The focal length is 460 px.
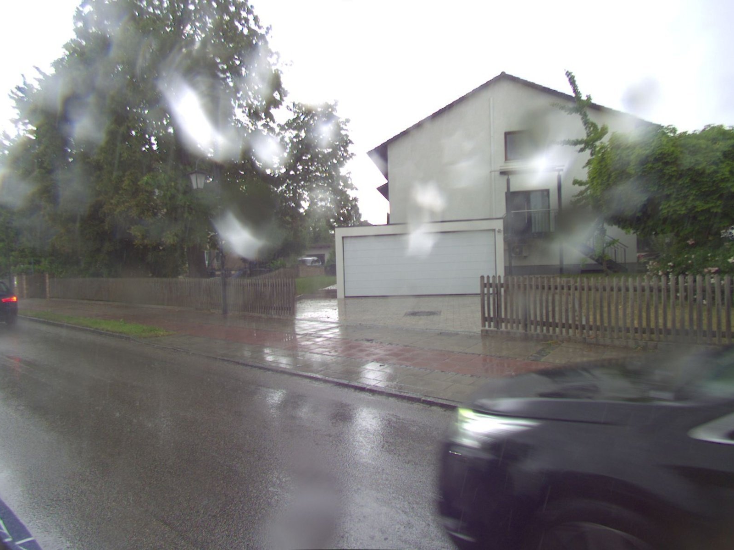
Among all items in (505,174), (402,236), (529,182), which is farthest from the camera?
(529,182)

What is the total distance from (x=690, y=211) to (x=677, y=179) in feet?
2.24

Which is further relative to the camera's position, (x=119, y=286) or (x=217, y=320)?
(x=119, y=286)

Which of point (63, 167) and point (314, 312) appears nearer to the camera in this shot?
point (314, 312)

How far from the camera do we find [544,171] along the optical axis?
64.8ft

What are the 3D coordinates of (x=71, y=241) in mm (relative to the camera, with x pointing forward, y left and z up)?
(19259, 12742, 1407)

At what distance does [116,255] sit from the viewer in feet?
68.7

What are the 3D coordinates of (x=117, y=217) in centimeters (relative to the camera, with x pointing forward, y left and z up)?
(1692, 941, 211)

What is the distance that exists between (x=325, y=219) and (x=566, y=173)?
11.3 m

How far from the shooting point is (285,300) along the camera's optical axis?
40.3ft

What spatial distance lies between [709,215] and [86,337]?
1417cm

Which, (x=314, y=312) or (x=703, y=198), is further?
(x=314, y=312)

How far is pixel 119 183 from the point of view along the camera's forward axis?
17.0 meters

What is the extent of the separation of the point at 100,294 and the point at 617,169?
19.9 meters

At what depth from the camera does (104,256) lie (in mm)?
19952

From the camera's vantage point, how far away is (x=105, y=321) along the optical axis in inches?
503

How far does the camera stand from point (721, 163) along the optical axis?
936cm

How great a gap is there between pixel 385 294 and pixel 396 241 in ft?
6.42

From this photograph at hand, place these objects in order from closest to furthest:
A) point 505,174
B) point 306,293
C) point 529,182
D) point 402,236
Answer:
point 402,236
point 306,293
point 505,174
point 529,182

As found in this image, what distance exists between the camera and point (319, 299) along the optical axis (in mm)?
17535

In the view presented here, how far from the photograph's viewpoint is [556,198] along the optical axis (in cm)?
2132

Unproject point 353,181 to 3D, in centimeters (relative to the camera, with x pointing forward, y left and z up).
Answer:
(2248, 68, 448)

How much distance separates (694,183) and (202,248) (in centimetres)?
1486
